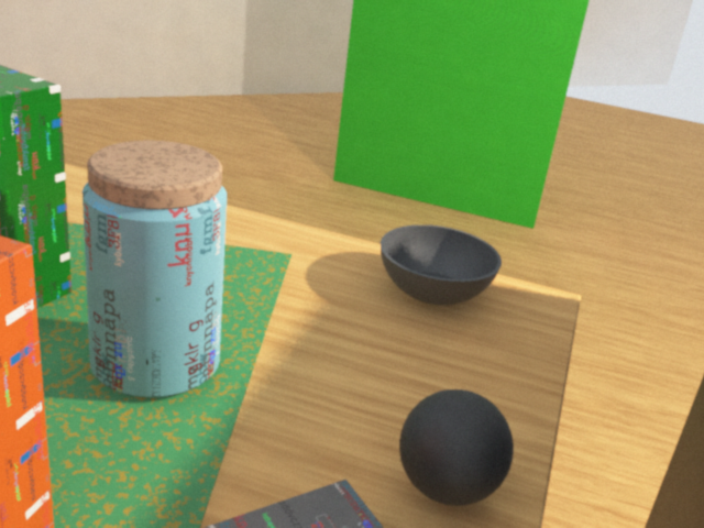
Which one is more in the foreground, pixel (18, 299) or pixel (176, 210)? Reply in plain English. Weighing pixel (18, 299) against pixel (176, 210) for camera distance, the nearer is pixel (18, 299).
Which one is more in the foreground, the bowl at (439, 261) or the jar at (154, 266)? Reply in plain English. Weighing the bowl at (439, 261) against the jar at (154, 266) for camera distance, the nearer is the jar.
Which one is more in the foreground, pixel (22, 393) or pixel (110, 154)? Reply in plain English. Weighing pixel (22, 393) against pixel (110, 154) for camera distance, the nearer is pixel (22, 393).
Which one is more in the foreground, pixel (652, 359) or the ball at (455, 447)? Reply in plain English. Weighing pixel (652, 359) against the ball at (455, 447) for camera distance, the nearer is the ball at (455, 447).
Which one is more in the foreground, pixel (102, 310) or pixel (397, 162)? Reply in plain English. Weighing pixel (102, 310) against pixel (397, 162) for camera distance, the nearer is pixel (102, 310).
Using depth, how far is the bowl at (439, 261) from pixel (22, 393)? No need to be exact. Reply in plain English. Going straight from the bowl at (439, 261) to pixel (22, 393) covers 43 cm.
